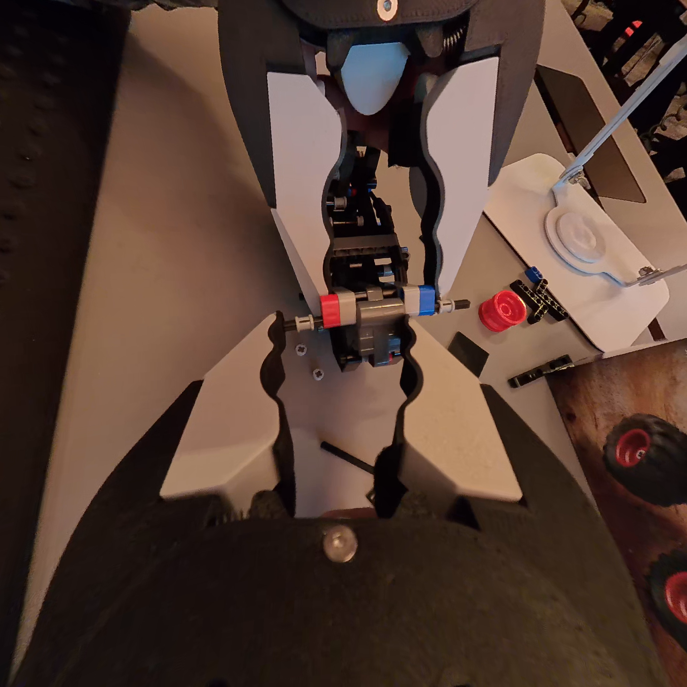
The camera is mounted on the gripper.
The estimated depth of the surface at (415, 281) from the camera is 10 inches.
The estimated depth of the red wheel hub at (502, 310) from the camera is 10 inches.
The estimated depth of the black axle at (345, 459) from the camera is 7 inches.
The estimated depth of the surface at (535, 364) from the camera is 10 inches.
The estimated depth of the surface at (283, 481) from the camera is 7 inches.
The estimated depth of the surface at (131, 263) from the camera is 7 inches.
